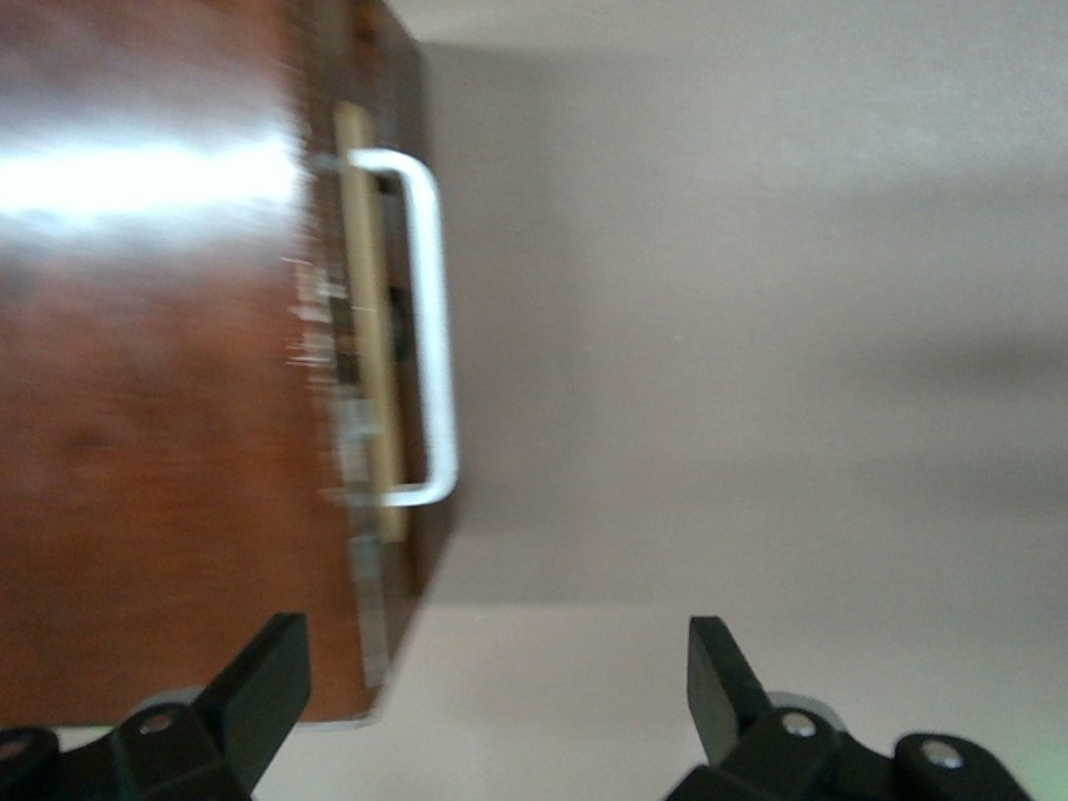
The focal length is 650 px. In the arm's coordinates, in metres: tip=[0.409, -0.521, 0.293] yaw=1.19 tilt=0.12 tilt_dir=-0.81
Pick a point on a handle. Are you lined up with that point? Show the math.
Handle: at (384, 162)
Where the gripper would land: (546, 409)
Gap right in the image ≈ -0.063 m
Gap up in the image ≈ 0.144 m
Image right, in the arm's axes = (cos(yaw), sin(yaw)) = (cos(1.19), sin(1.19)) = (0.372, 0.928)
Image up, in the arm's axes = (-sin(yaw), cos(yaw)) = (-0.928, 0.372)
Move = gap right * image right + gap up * image up = -0.063 * (0.372, 0.928) + 0.144 * (-0.928, 0.372) = (-0.157, -0.005) m
Goal = tip + move = (0.409, -0.521) + (-0.157, -0.005) = (0.252, -0.526) m
Length of the move = sqrt((-0.157)^2 + (-0.005)^2) = 0.157 m
Lined up (within 0.02 m)? 0.157 >= 0.02, so no
